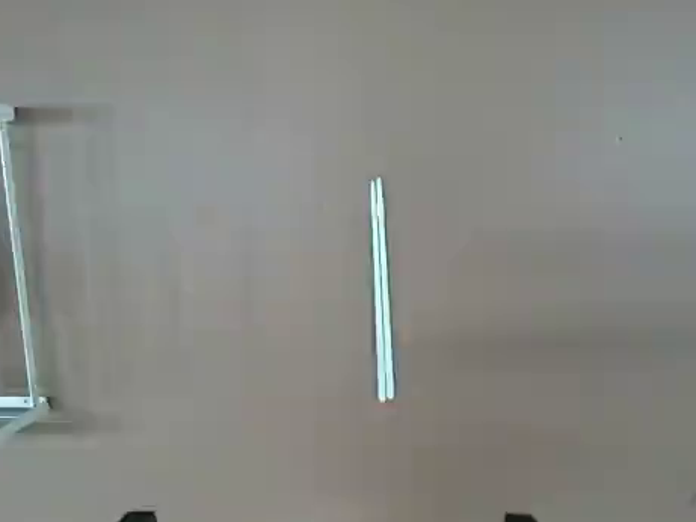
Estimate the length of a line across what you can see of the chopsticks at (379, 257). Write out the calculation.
Actual size ~ 23.1 cm
Edges: (375, 178), (387, 401)
Size in the image = sqrt((387 - 375)**2 + (401 - 178)**2) = 223 px
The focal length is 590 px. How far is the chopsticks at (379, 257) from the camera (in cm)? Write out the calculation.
Distance = focal length * actual size / size in the image = 590 * 23.1 / 223 = 61.1 cm
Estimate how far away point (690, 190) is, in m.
0.577
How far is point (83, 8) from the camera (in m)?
0.555
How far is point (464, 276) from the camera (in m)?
0.599
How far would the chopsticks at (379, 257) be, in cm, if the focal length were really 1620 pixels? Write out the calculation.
Distance = focal length * actual size / size in the image = 1620 * 23.1 / 223 = 167.8 cm
